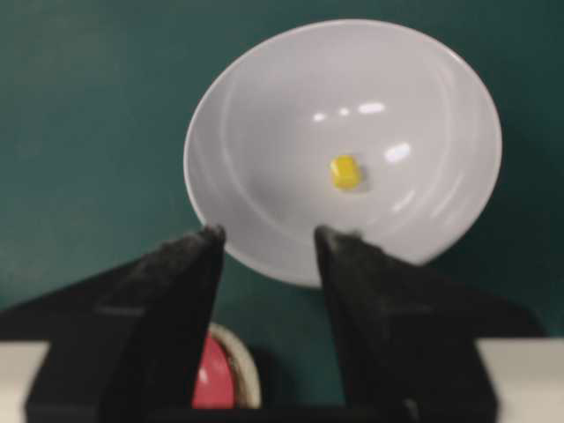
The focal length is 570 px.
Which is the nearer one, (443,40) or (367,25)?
(367,25)

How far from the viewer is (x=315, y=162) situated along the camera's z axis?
362 millimetres

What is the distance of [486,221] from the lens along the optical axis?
13.35 inches

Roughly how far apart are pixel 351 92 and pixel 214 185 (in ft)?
0.376

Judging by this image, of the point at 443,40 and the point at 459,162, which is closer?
the point at 459,162

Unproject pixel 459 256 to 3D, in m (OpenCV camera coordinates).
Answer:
(0.104, 0.021, 0.331)

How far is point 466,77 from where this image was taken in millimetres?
315

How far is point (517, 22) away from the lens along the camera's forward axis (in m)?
0.404

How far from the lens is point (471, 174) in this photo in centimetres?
30.6

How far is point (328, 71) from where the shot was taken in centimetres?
36.1

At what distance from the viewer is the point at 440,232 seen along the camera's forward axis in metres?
0.284

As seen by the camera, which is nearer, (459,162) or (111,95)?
(459,162)

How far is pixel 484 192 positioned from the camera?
0.911 feet

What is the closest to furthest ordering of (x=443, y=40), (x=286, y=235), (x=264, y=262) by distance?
(x=264, y=262)
(x=286, y=235)
(x=443, y=40)

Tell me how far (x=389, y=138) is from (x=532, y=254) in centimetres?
10.9

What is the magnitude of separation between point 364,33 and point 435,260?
14.1 cm

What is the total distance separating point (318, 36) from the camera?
1.138 feet

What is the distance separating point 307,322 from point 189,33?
0.841 ft

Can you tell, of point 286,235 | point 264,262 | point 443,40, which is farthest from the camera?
point 443,40

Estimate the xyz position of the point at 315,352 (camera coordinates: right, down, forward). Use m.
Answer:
(0.020, 0.074, 0.319)

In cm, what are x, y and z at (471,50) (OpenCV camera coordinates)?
(13.4, -11.8, 39.9)

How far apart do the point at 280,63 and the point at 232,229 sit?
11.9cm

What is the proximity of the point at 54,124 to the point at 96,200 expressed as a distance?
83 mm
